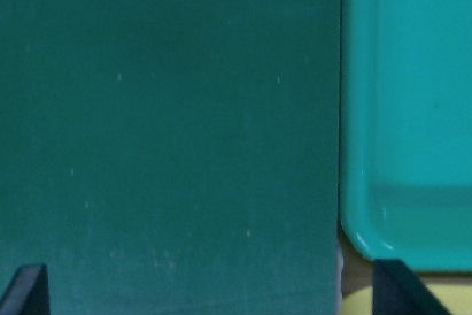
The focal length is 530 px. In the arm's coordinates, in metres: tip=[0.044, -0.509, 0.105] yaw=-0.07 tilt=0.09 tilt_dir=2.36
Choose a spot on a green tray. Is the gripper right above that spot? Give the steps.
Green tray: at (436, 99)
Spot straight below the gripper: (207, 231)
Error right in the image ≈ 0.109 m
Error up in the image ≈ 0.041 m
Image right, in the arm's axes = (cos(yaw), sin(yaw)) = (cos(-0.07), sin(-0.07)) = (0.998, -0.070)
Image up, in the arm's axes = (-sin(yaw), cos(yaw)) = (0.070, 0.998)
Move = error right × image right + error up × image up = 0.109 × (0.998, -0.070) + 0.041 × (0.070, 0.998) = (0.112, 0.033) m
Goal = tip + move = (0.044, -0.509) + (0.112, 0.033) = (0.156, -0.476) m
Length of the move = √(0.112² + 0.033²) = 0.117 m
Lined up (within 0.02 m)? 0.117 ≥ 0.02, so no
